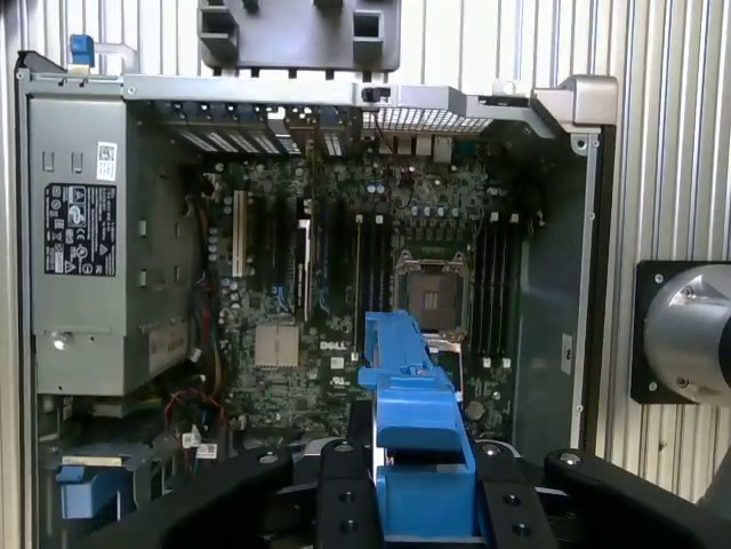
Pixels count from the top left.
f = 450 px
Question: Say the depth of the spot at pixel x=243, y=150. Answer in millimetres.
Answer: 444 millimetres

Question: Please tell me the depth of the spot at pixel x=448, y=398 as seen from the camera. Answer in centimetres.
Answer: 11.5 centimetres

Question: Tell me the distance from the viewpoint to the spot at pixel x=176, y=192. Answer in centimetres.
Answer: 40.5 centimetres

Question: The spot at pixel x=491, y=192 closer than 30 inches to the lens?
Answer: yes

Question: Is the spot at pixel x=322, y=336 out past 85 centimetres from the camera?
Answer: no

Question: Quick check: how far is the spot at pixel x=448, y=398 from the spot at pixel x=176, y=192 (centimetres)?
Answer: 36.4 centimetres

